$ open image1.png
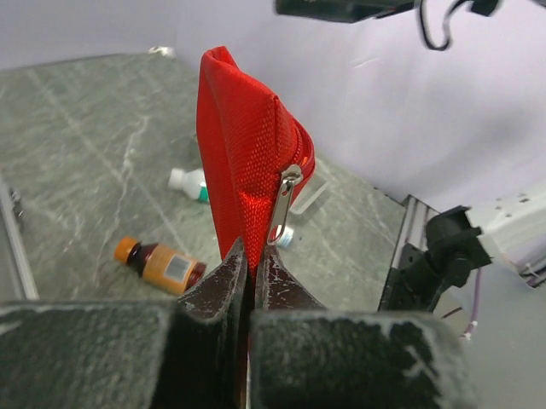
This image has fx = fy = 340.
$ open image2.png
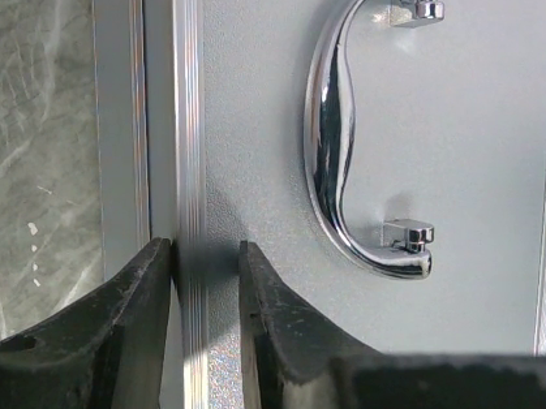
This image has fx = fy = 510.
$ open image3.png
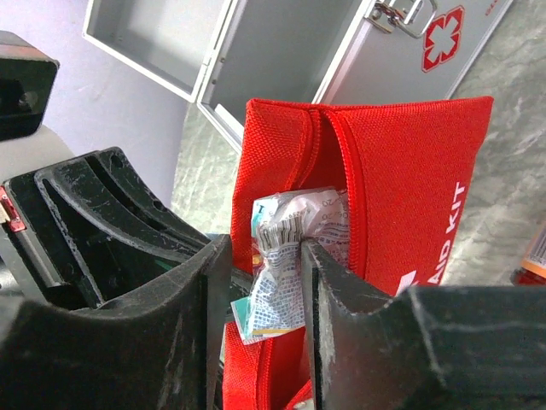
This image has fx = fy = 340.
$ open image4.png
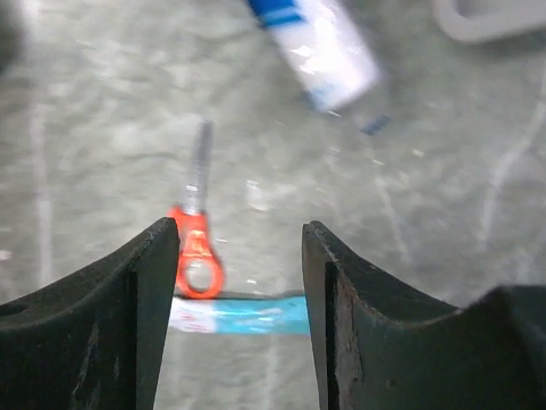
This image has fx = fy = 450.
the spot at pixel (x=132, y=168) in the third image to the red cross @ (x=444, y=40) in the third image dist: 207mm.
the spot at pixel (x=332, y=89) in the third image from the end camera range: 148mm.
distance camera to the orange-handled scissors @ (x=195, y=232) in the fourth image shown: 220mm.
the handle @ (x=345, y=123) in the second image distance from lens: 151mm.
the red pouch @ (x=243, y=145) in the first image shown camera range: 121mm.
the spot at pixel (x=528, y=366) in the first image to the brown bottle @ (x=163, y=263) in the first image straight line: 578mm.
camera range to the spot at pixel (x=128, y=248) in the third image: 163mm.
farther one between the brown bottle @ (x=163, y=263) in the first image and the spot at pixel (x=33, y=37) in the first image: The spot at pixel (x=33, y=37) in the first image.
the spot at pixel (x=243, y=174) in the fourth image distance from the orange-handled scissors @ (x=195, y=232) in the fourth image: 38mm.
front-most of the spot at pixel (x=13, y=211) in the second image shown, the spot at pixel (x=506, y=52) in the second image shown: The spot at pixel (x=506, y=52) in the second image shown.
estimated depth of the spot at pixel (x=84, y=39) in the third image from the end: 266mm.
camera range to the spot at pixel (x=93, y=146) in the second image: 276mm.
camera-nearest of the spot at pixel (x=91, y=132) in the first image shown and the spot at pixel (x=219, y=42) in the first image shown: The spot at pixel (x=91, y=132) in the first image shown.
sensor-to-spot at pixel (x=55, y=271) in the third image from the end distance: 277mm.
